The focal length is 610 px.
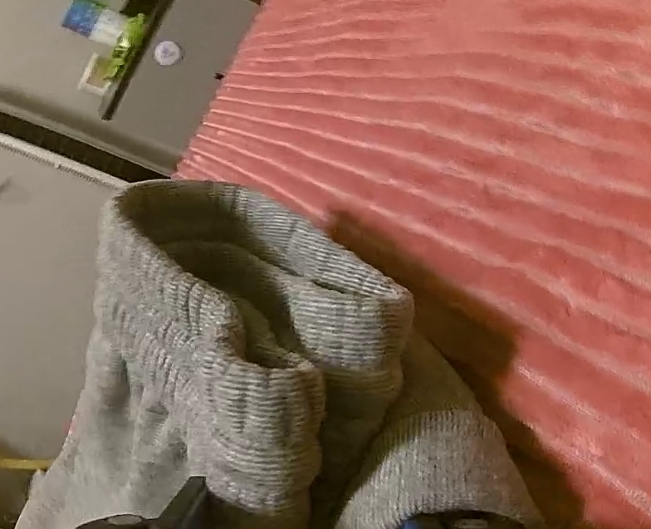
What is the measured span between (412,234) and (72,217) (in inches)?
68.17

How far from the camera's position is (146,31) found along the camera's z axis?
125.5 cm

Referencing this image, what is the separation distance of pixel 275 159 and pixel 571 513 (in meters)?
0.26

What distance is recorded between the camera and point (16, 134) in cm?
135.6

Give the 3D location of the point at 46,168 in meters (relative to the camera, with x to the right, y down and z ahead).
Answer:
(-0.818, -0.302, 1.678)

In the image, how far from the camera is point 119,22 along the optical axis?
147.5 cm

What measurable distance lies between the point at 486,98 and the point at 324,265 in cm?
9.7

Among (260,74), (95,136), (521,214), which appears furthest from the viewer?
(95,136)

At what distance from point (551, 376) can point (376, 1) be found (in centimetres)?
24.2

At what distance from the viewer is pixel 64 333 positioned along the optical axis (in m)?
1.84

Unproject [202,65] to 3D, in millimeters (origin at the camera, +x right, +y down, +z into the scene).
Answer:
(-267, -450, 1305)

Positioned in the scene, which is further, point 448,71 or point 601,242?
point 448,71

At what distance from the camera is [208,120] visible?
50.9 cm

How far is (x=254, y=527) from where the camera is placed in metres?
0.11

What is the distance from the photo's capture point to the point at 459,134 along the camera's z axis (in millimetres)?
215

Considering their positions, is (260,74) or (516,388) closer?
(516,388)

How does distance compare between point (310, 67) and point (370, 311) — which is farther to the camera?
point (310, 67)

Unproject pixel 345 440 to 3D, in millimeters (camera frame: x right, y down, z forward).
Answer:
(4, 37, 126)

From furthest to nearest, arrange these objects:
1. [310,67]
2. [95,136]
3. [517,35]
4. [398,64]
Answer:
[95,136] → [310,67] → [398,64] → [517,35]

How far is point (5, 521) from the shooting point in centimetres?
187.6

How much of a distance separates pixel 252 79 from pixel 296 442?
0.38 m

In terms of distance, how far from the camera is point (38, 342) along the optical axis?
1813 mm

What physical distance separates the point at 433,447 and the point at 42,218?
5.998 ft
